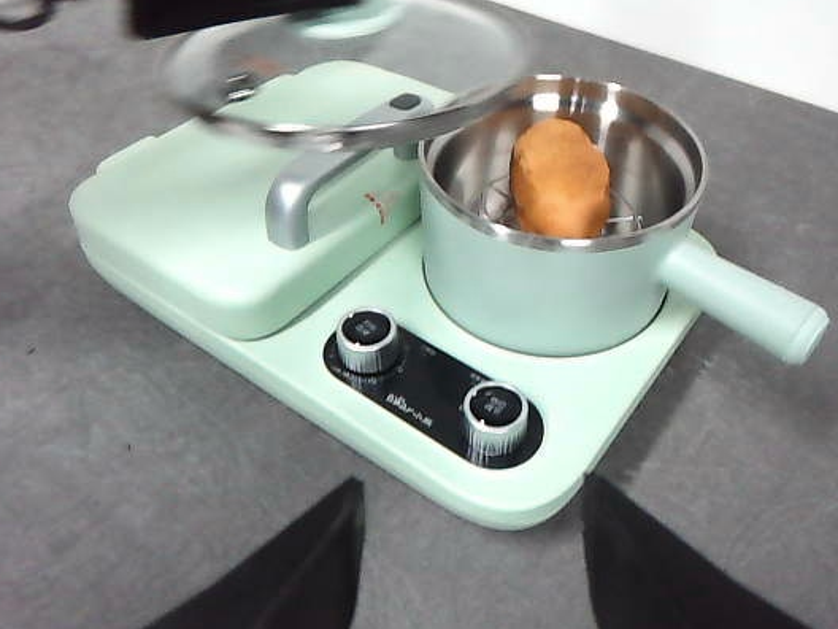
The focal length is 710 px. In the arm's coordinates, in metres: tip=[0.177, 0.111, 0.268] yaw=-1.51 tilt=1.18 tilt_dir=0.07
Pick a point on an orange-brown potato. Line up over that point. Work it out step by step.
Orange-brown potato: at (557, 167)
Going straight down, the gripper lands: below the image
Offset right in the image ≈ 0.044 m
Offset up in the image ≈ 0.268 m
Image right, in the arm's axes = (cos(yaw), sin(yaw)) = (cos(-1.51), sin(-1.51)) = (0.061, -0.998)
Image up, in the arm's axes = (-sin(yaw), cos(yaw)) = (0.998, 0.061)
Move = offset right × image right + offset up × image up = 0.044 × (0.061, -0.998) + 0.268 × (0.998, 0.061) = (0.270, -0.028) m
Goal = tip + move = (0.177, 0.111) + (0.270, -0.028) = (0.447, 0.083) m
Length of the move = √(0.270² + (-0.028)²) = 0.271 m
Lined up before the move (within 0.02 m)? 0.271 ≥ 0.02, so no
